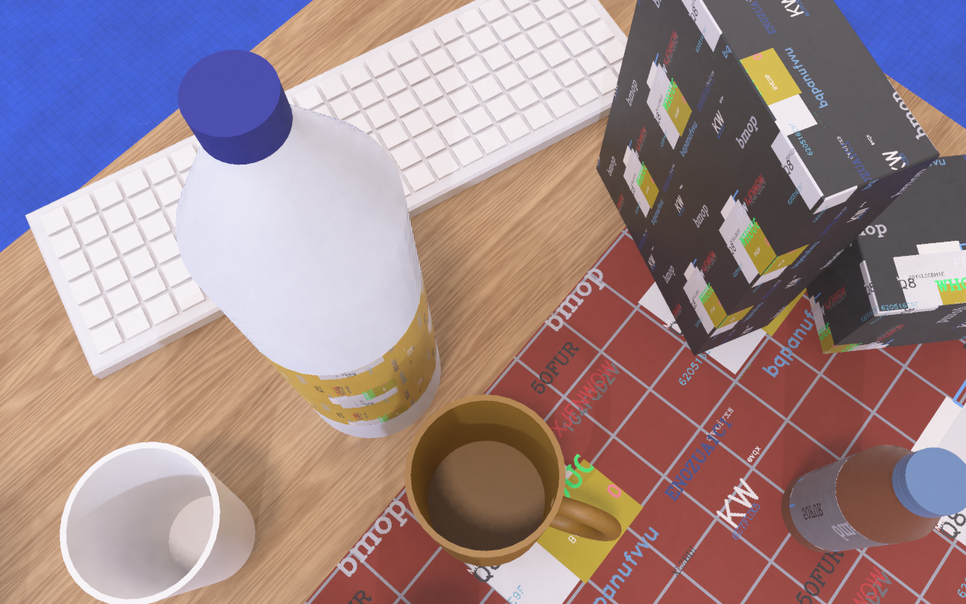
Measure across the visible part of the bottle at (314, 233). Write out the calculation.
Real span: about 8.5 cm
Opposite edges: (226, 316), (392, 161)
Apparent span = sqrt((392 - 226)^2 + (316 - 161)^2) = 227 px
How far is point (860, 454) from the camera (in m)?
0.41
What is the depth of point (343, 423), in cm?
48.1
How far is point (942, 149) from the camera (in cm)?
58.3
